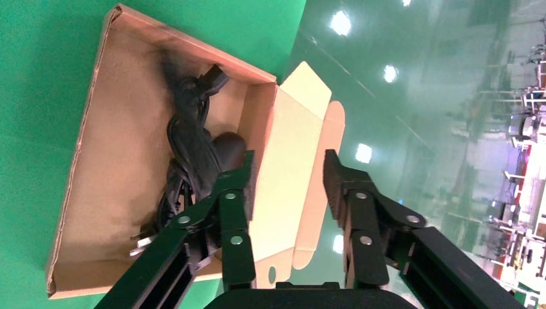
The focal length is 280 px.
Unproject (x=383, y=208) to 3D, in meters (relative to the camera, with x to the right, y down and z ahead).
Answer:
(0.043, 0.020, 0.110)

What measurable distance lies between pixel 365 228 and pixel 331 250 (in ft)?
1.64

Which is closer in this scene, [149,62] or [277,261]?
[149,62]

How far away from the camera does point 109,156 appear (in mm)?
269

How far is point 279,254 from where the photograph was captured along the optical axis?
0.45m

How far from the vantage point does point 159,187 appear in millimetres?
306

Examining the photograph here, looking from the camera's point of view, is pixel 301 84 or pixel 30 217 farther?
pixel 301 84

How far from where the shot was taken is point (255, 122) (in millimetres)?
353

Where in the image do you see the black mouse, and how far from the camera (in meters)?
(225, 148), 0.337 meters

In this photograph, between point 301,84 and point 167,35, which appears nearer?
point 167,35

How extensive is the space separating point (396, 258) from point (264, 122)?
25.9 cm

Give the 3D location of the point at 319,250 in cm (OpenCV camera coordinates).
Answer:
(8.4, 17.5, 53.2)

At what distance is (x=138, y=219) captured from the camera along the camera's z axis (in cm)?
29.5

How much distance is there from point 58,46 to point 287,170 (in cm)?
30.8

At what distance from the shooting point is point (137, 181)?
290 millimetres

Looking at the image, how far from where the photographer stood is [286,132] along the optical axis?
16.59 inches

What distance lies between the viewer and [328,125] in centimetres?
49.3

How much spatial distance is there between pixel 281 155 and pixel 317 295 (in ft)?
1.16

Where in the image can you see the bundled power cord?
[186, 135]
